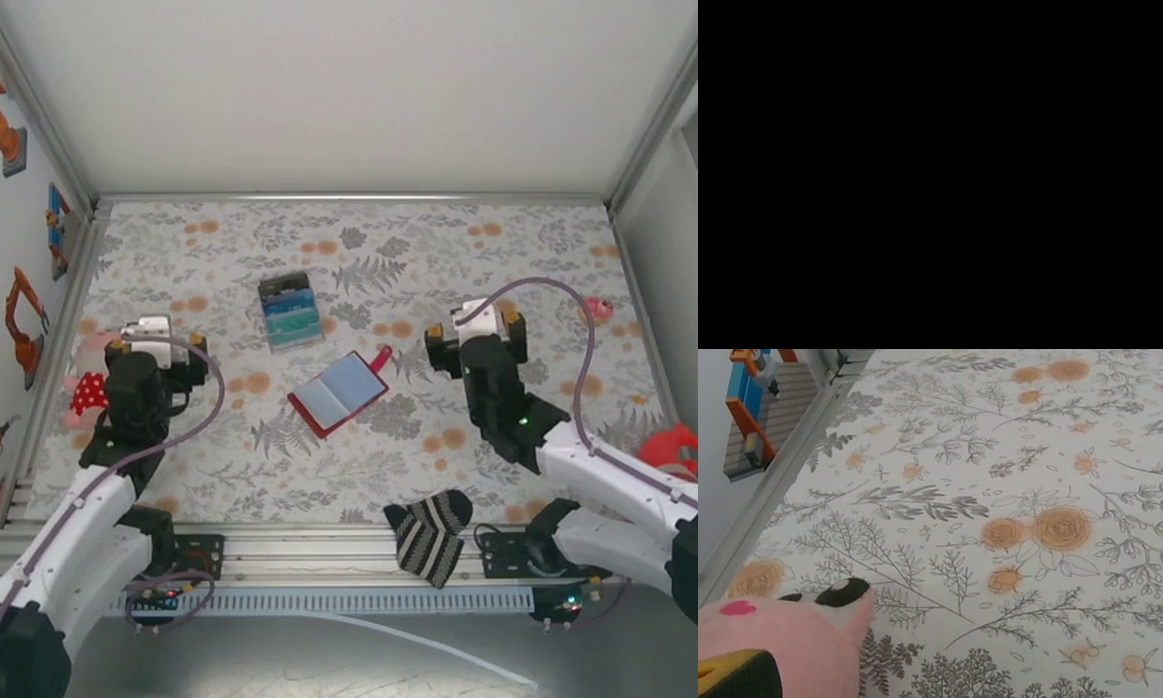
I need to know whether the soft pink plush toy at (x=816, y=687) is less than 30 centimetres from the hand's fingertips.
yes

